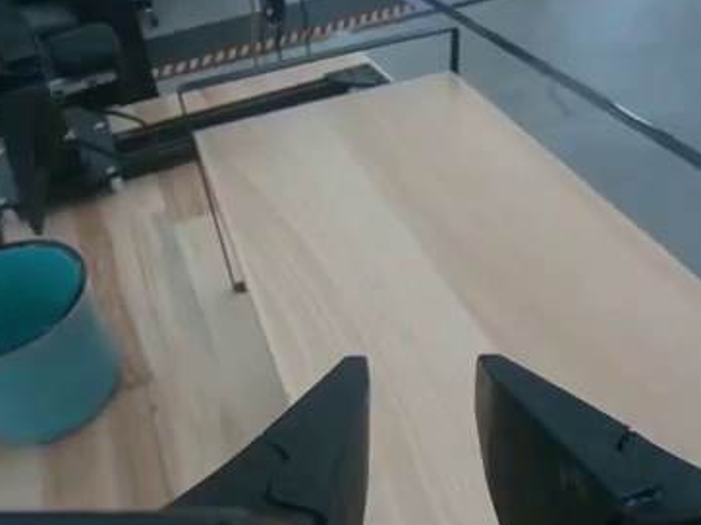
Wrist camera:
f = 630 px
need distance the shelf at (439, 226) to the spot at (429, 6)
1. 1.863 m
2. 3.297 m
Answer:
2. 3.297 m
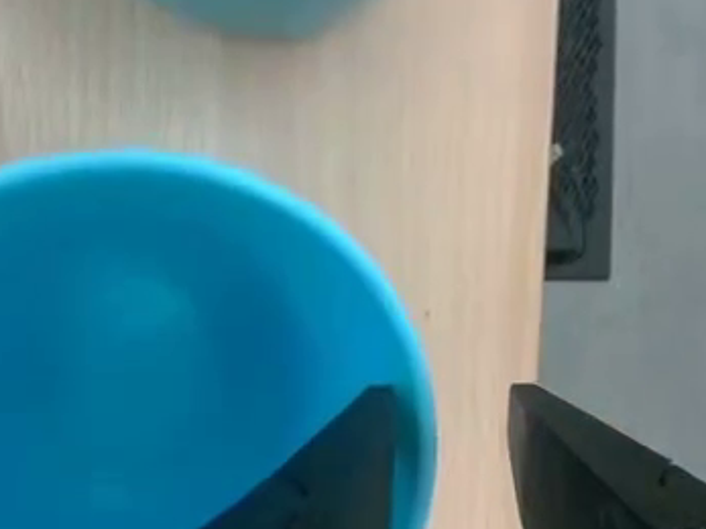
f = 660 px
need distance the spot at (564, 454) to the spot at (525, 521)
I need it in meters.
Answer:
0.020 m.
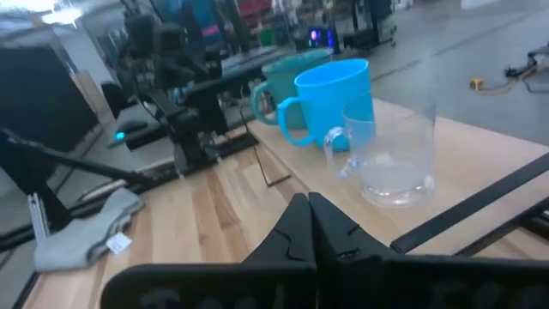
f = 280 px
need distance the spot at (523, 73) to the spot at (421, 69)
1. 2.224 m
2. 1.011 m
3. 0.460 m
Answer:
2. 1.011 m
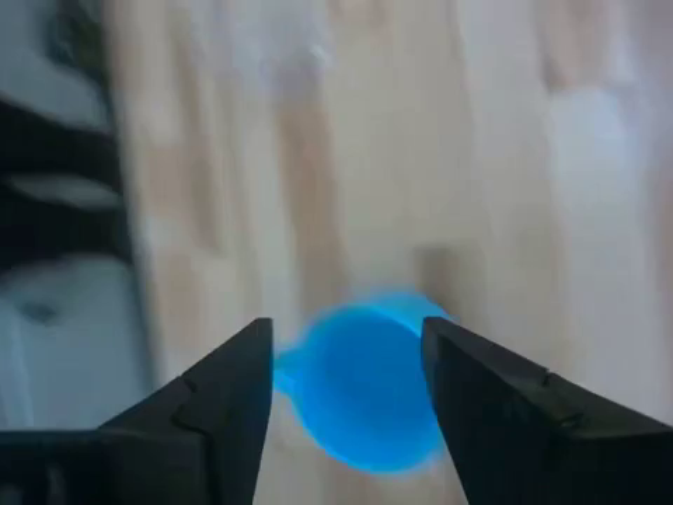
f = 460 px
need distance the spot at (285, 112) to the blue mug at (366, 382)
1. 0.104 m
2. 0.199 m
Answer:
2. 0.199 m
